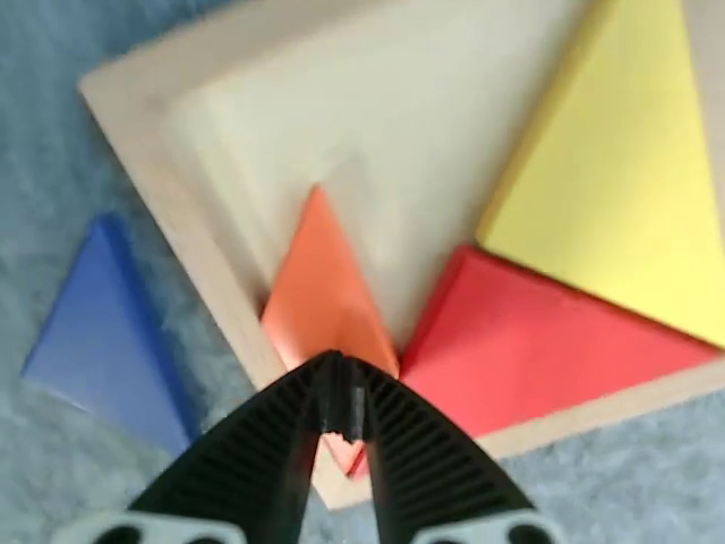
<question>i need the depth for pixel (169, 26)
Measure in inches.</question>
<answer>4.0 in</answer>
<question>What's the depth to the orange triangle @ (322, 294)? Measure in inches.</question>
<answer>4.5 in</answer>
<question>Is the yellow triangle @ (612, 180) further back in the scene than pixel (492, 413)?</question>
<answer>no</answer>
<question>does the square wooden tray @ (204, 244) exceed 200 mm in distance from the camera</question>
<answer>no</answer>
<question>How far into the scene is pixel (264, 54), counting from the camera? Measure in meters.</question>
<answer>0.097 m</answer>
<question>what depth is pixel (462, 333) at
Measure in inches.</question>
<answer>4.6 in</answer>
